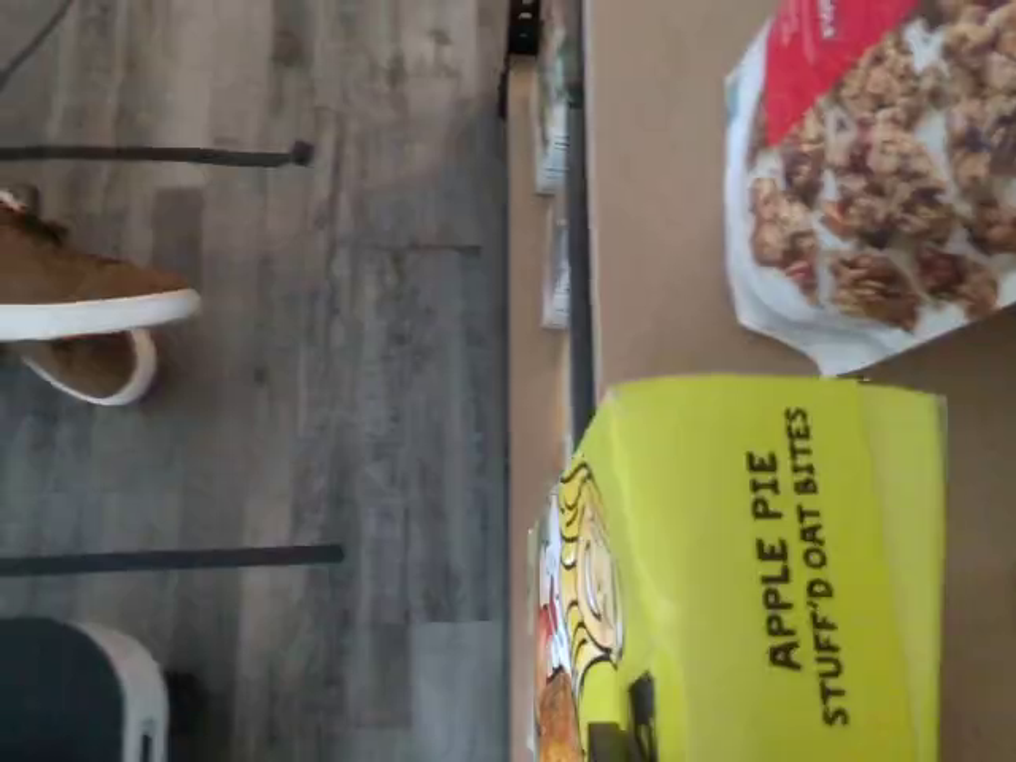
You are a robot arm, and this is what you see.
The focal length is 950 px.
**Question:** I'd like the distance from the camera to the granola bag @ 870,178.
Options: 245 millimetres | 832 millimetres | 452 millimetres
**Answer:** 245 millimetres

